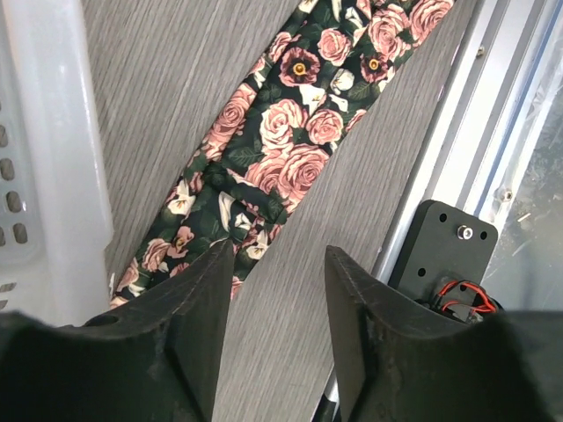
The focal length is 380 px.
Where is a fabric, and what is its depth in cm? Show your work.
Position in the image: (317, 79)
Edges: (223, 109), (315, 178)
Apparent size = √((315 - 223)² + (178 - 109)²) = 115 px
Real size ≈ 6.6 cm
Distance from the camera = focal length × real size / apparent size = 380 × 6.6 / 115 = 21.8 cm
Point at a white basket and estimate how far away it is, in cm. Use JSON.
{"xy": [37, 274], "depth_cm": 19.5}
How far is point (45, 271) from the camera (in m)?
0.196
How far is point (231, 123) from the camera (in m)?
0.214
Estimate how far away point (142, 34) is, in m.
0.197
